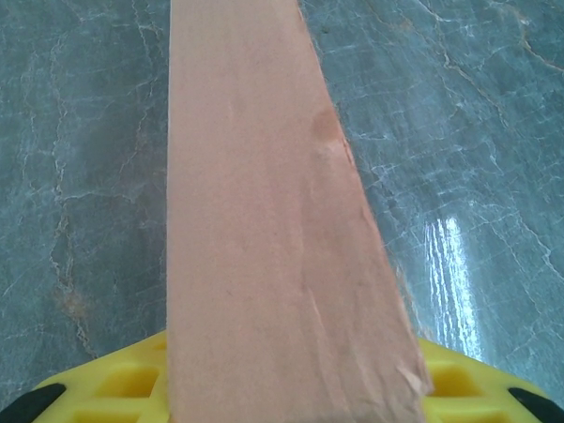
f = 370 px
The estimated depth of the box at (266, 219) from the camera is 7.0 cm.
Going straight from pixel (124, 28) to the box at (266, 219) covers 25.9 cm.
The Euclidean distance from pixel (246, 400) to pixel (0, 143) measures 24.4 cm.
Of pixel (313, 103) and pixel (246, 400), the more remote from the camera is pixel (313, 103).
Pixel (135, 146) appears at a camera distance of 22.3 cm.
